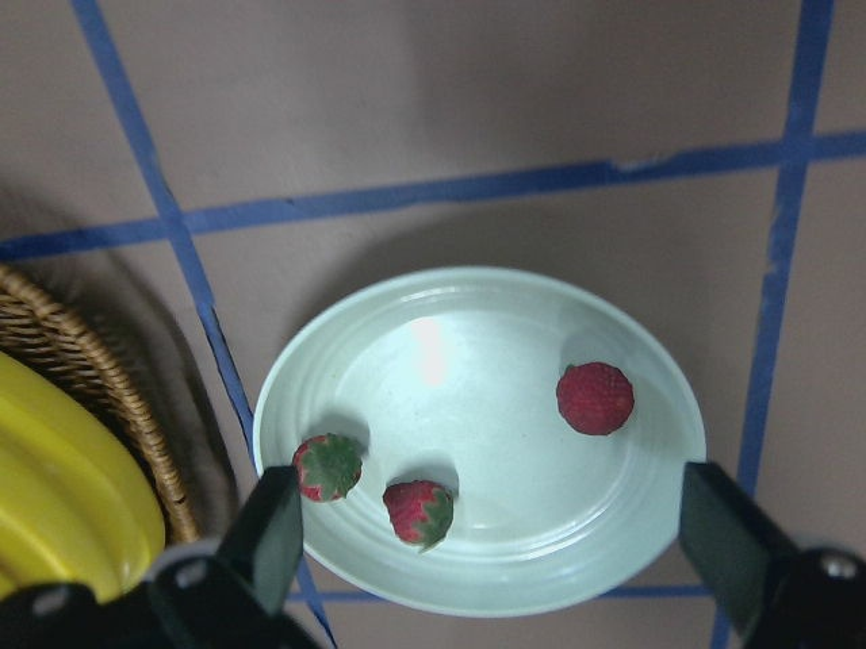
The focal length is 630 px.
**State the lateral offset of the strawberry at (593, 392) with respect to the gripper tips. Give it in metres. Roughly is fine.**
Right by 0.05m.

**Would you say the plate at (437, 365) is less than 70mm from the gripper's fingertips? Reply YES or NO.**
NO.

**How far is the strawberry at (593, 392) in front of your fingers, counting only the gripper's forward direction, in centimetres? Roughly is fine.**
9cm.

